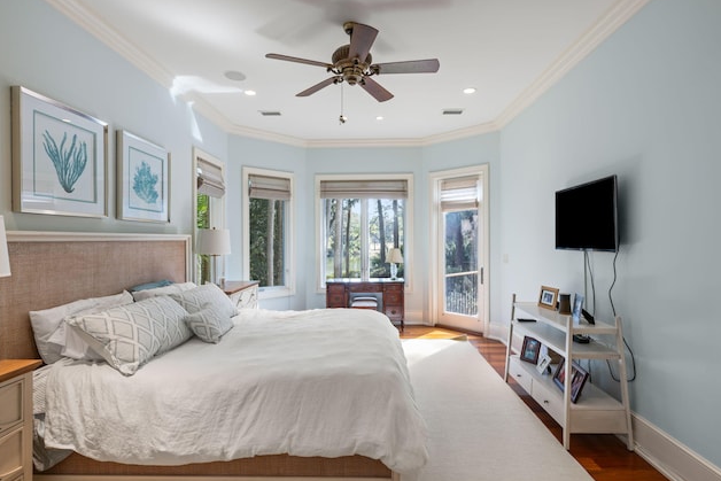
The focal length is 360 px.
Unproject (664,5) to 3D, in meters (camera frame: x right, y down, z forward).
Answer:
(1.74, -1.35, 2.09)

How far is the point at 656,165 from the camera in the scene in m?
2.16

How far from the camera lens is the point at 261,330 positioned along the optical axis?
2.60m

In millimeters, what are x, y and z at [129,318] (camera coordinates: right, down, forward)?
(-1279, 432, 1992)

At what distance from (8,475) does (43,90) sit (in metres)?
1.99

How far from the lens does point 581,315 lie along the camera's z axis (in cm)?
256

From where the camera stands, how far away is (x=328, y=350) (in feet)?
6.94

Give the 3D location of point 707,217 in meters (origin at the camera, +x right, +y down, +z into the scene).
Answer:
(1.74, -0.12, 1.83)

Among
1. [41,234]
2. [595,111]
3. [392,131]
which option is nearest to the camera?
[41,234]

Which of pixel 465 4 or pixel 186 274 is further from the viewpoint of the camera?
pixel 186 274

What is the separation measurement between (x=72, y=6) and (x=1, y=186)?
1.26 metres

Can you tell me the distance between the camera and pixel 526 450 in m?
2.28

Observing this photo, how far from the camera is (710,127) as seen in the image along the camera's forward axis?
5.97ft

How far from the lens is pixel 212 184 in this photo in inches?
170

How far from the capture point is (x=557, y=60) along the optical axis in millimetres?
3096

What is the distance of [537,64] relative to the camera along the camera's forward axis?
3.20 metres

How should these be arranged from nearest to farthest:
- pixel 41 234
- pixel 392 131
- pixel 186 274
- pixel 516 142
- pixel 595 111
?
pixel 41 234 < pixel 595 111 < pixel 186 274 < pixel 516 142 < pixel 392 131

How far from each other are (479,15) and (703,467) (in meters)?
2.89

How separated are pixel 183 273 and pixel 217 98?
1.91m

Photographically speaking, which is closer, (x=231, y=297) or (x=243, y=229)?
(x=231, y=297)

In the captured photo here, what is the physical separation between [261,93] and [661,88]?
3302mm

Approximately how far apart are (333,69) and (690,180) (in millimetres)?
2247

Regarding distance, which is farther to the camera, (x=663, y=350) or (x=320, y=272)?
(x=320, y=272)
